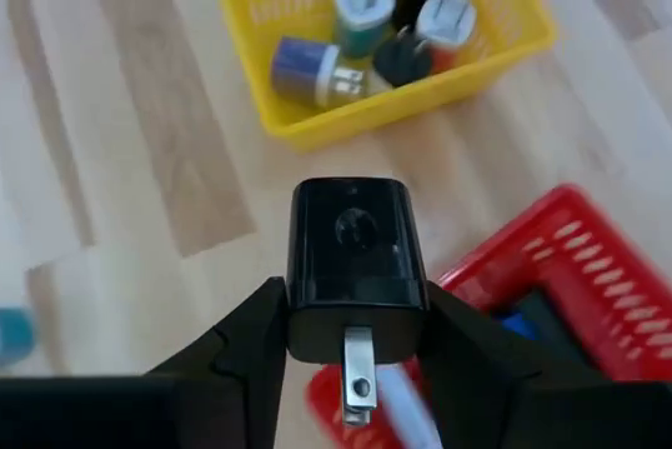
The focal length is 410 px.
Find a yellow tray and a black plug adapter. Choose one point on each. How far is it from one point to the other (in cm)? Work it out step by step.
Yellow tray: at (516, 29), depth ≈ 21.8 cm
Black plug adapter: at (355, 264), depth ≈ 8.7 cm
Gap across the image ≈ 15.3 cm
Depth gap = 21.8 − 8.7 = 13.1 cm
Straight-line distance = √(gap across the image² + depth gap²) = √(15.3² + 13.1²) = 20.1 cm
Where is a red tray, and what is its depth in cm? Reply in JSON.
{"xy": [557, 250], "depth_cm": 20.3}
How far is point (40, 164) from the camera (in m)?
0.25
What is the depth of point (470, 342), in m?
0.07
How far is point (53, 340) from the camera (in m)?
0.22
